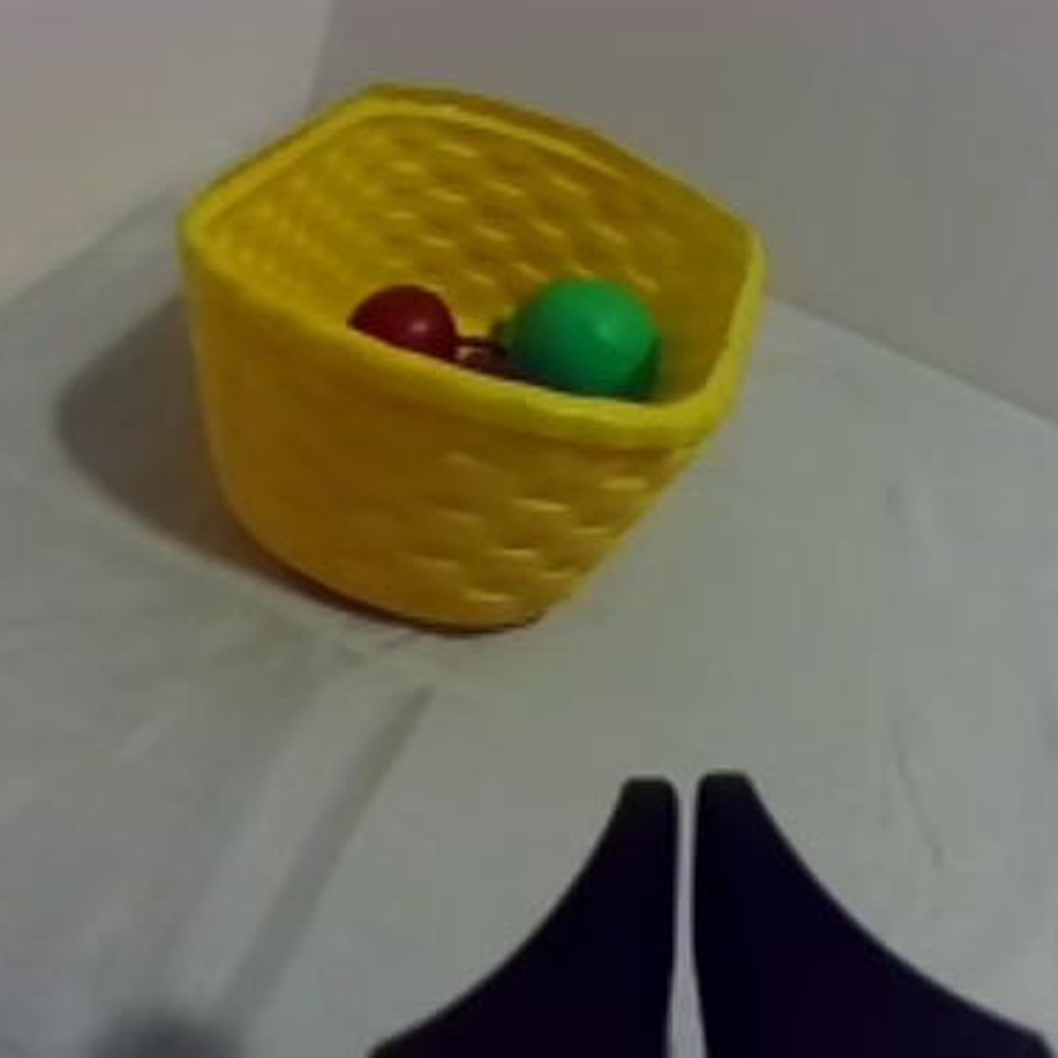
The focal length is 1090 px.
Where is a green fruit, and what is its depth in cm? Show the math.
Pixel: (578, 333)
Edge pixels: (499, 330), (653, 342)
Apparent size = √((653 − 499)² + (342 − 330)²) = 154 px
Real size ≈ 6.3 cm
Distance from the camera = focal length × real size ÷ apparent size = 1090 × 6.3 ÷ 154 = 44.6 cm
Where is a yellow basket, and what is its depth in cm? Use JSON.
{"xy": [434, 482], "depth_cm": 30.4}
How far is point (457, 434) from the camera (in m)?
0.29
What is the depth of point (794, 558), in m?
0.47
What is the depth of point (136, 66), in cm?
44.9
